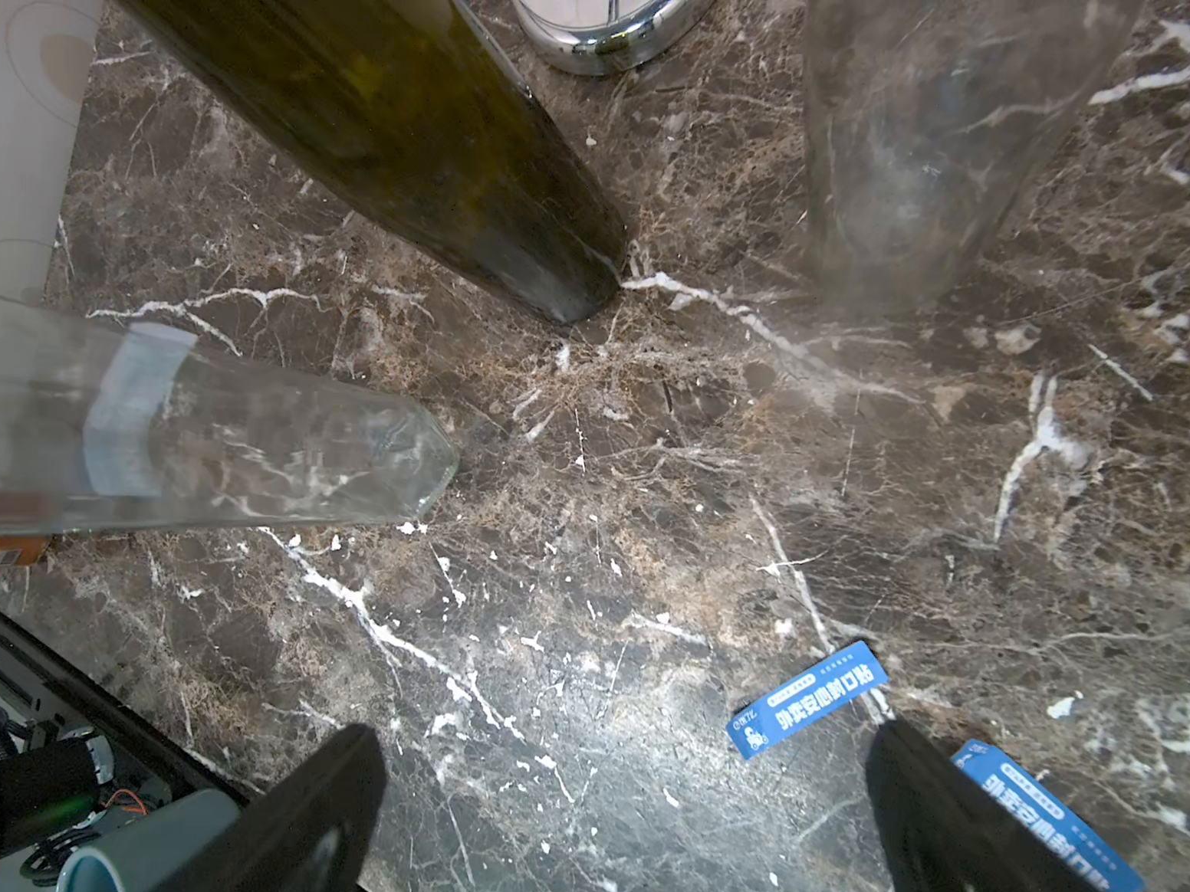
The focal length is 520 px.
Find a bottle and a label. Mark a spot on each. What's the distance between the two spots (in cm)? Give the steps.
Bottle: at (384, 87), depth ≈ 14.3 cm
Label: at (849, 672), depth ≈ 24.2 cm
Difference across the image ≈ 25.7 cm
Depth difference = 24.2 − 14.3 = 9.9 cm
Straight-line distance = √(difference across the image² + depth difference²) = √(25.7² + 9.9²) = 27.5 cm
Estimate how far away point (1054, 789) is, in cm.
21.4
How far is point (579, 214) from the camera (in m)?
0.233
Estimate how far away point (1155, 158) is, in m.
0.214
